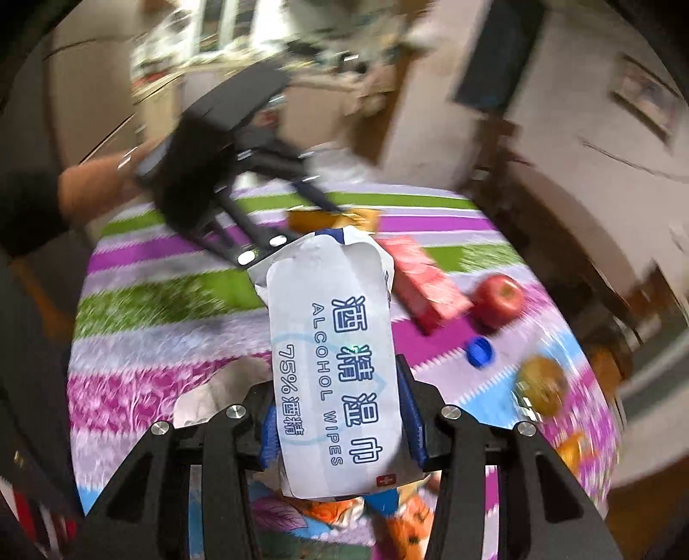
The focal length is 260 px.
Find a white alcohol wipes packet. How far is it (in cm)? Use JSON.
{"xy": [343, 442], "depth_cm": 8.4}
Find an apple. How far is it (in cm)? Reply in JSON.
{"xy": [498, 296], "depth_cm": 33.2}
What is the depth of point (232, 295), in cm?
30.6
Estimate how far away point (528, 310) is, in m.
0.414
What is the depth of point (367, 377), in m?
0.090
